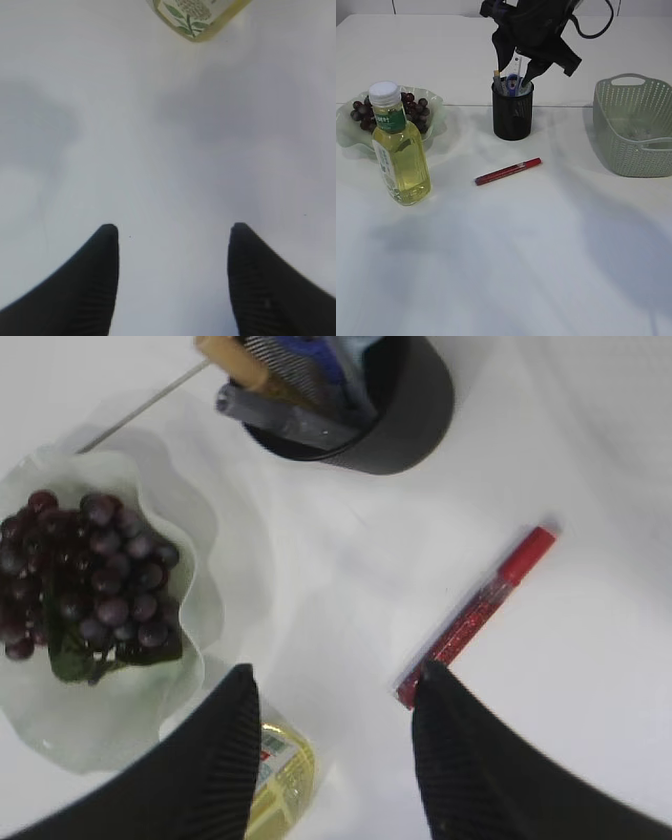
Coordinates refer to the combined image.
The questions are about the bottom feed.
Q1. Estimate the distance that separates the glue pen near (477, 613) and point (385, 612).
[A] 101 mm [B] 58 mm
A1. B

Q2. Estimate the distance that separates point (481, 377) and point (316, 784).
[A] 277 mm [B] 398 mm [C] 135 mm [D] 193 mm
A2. A

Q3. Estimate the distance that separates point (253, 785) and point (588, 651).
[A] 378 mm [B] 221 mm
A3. B

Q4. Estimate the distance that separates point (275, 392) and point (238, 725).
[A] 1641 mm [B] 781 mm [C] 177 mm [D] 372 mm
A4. C

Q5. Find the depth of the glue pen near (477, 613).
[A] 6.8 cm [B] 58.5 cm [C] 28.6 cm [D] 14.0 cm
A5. C

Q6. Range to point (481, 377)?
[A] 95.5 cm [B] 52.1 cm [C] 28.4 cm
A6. C

